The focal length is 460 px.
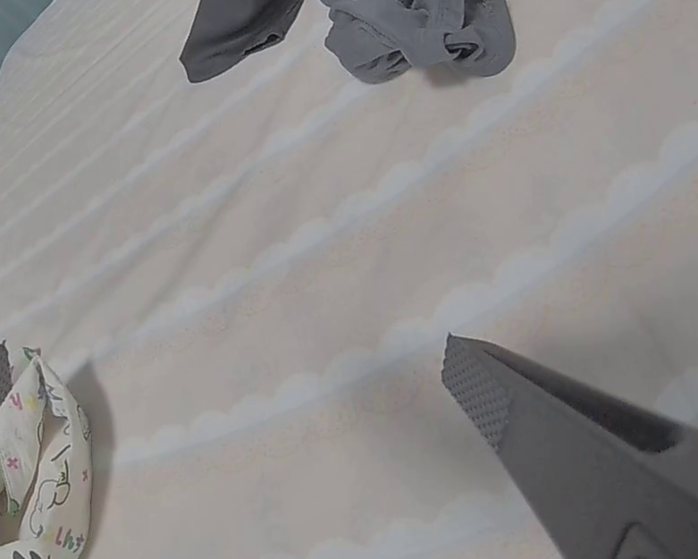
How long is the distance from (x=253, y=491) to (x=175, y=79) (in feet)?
1.19

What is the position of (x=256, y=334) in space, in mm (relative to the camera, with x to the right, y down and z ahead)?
(-48, 31, 254)

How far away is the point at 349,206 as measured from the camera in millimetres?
255

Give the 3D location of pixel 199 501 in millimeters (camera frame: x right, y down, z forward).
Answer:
(-68, 117, 231)

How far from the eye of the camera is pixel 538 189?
0.683 ft

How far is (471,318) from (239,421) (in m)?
0.12

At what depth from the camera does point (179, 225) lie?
0.31 metres

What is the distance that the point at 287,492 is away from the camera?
8.45 inches

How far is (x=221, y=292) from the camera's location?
0.906 ft

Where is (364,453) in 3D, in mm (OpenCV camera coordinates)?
(8, 74, 207)

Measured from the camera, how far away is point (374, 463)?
8.00 inches

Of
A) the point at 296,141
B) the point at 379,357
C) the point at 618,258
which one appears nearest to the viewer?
the point at 618,258

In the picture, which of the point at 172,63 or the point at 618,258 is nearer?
the point at 618,258

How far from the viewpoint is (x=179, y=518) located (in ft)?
0.76

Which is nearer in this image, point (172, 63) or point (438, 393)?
point (438, 393)

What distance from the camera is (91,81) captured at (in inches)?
20.12

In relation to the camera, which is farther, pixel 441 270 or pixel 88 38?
pixel 88 38

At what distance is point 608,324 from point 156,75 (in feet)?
1.46

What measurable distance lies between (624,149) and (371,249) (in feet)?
0.41

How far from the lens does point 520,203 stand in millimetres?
211

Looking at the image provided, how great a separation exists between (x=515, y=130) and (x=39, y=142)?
59.0 centimetres

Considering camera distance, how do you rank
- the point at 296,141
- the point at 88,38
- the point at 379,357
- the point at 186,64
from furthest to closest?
the point at 88,38 > the point at 186,64 > the point at 296,141 > the point at 379,357

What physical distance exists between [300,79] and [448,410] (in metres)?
0.23
